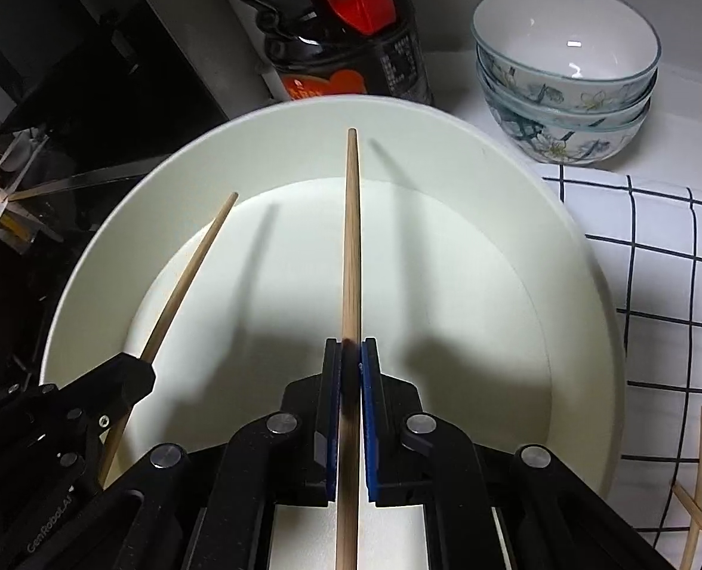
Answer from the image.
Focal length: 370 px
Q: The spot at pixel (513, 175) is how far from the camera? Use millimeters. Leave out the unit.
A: 133
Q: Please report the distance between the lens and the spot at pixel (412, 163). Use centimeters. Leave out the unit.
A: 18.6
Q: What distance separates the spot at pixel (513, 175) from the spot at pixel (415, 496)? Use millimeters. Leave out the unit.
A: 122
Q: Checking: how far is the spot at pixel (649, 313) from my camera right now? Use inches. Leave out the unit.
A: 6.2
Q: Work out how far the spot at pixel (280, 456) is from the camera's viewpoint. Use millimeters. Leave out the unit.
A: 68
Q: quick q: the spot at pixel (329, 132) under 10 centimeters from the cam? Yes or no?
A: No.
